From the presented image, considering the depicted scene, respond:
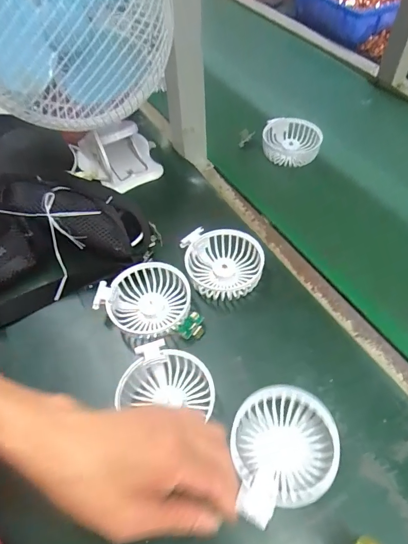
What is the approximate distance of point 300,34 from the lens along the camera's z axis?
773 mm

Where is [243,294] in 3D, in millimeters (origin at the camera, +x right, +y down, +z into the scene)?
(46, 29, 417)

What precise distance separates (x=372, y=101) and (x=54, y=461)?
73.5cm

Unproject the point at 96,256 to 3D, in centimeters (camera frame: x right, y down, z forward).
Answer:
(-12.4, -1.5, 43.6)

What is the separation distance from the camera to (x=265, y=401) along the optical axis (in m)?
0.325

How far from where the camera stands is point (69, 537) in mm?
302

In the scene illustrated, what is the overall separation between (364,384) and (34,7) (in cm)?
45.3

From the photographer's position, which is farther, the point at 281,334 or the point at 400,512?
the point at 281,334

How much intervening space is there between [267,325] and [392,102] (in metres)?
0.523

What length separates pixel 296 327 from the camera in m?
0.393

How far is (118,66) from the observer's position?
386 millimetres

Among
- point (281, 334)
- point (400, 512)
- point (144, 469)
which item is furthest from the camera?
point (281, 334)

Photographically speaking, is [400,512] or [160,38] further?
[160,38]

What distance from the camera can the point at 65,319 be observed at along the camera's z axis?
1.412 feet

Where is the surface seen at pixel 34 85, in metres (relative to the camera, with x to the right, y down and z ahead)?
(-0.162, -0.176, 0.373)

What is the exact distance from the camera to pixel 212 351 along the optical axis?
0.389 metres

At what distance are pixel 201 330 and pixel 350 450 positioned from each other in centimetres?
18.4

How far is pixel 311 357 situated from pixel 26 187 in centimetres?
36.6

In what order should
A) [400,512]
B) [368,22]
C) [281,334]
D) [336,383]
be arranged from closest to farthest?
[400,512], [336,383], [281,334], [368,22]

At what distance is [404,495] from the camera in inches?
11.58

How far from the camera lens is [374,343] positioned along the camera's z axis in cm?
38.2

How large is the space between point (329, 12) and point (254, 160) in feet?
1.577

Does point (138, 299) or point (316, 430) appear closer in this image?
point (316, 430)
